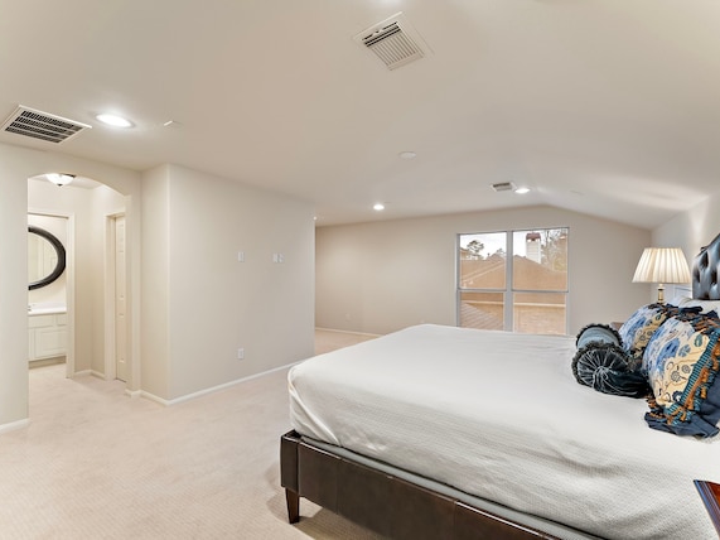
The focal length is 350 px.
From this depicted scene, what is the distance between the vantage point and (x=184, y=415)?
3.27 m

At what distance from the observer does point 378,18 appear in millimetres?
1394

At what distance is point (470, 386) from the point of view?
5.32ft

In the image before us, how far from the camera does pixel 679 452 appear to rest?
1052 mm

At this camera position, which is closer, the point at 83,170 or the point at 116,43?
the point at 116,43

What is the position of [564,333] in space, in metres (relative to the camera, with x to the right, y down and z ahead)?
(3.12, 0.97, 5.22)

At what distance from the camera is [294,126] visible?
2518 millimetres

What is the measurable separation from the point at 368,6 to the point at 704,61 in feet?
4.07

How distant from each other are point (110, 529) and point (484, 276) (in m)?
5.54

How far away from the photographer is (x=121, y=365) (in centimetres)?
440

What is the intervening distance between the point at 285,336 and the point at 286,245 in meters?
1.22

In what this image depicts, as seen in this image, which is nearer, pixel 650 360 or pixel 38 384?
pixel 650 360

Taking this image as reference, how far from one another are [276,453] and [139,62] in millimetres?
2526

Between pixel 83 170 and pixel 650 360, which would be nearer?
pixel 650 360

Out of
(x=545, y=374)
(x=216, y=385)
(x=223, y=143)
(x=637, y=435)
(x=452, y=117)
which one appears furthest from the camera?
(x=216, y=385)

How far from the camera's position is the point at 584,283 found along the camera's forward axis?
16.8 feet

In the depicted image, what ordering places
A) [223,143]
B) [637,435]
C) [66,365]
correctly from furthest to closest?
[66,365] > [223,143] > [637,435]

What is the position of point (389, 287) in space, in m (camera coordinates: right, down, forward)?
(0.60, 0.34, 7.00)

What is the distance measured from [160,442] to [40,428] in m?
1.16

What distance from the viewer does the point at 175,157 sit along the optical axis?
10.8 ft

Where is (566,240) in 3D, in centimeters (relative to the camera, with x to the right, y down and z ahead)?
(319, -46, 528)

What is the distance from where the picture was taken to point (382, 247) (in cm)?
706

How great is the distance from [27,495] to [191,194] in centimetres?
260
